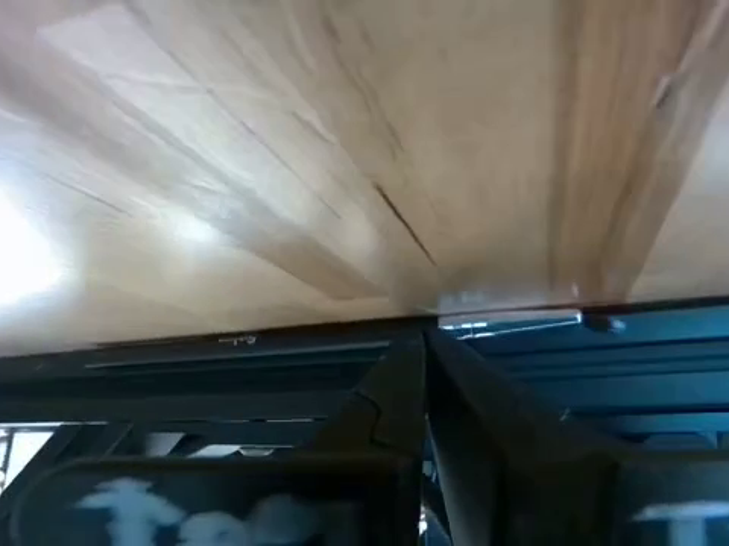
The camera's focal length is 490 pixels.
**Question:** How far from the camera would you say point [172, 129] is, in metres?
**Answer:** 0.044 metres

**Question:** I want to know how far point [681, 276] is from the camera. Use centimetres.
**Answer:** 7.9 centimetres

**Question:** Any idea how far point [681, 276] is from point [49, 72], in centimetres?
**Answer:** 8.8 centimetres

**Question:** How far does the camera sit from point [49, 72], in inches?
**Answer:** 1.5 inches

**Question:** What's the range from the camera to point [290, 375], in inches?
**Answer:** 5.2 inches

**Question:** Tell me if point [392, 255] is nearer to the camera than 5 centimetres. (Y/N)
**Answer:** N

